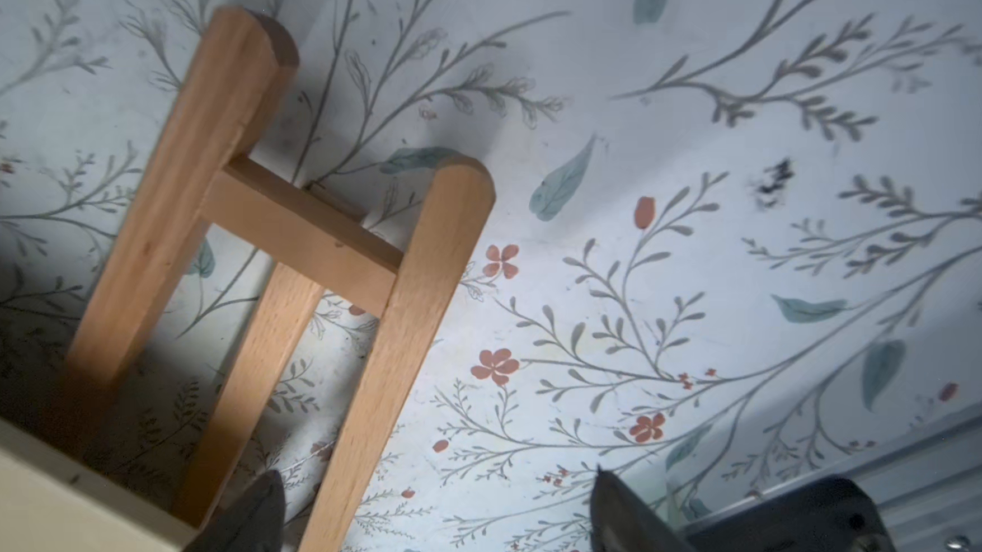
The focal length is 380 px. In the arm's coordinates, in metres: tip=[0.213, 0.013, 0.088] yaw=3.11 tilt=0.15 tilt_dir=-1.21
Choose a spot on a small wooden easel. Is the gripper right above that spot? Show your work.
Small wooden easel: pixel (202, 184)
Going straight down, the gripper lands at: (454, 350)
Gap right in the picture: about -0.074 m
Gap up in the picture: about 0.068 m
Picture right, in the arm's axes = (cos(yaw), sin(yaw)) = (cos(3.11), sin(3.11)) = (-1.000, 0.032)
Picture up, in the arm's axes = (-sin(yaw), cos(yaw)) = (-0.032, -1.000)
Move = gap right * picture right + gap up * picture up = -0.074 * (-1.000, 0.032) + 0.068 * (-0.032, -1.000) = (0.072, -0.070) m
Target = tip + move = (0.213, 0.013) + (0.072, -0.070) = (0.285, -0.057) m
Length of the move = sqrt(0.072^2 + (-0.070)^2) = 0.100 m
Lined up (within 0.02 m)? 0.100 >= 0.02, so no
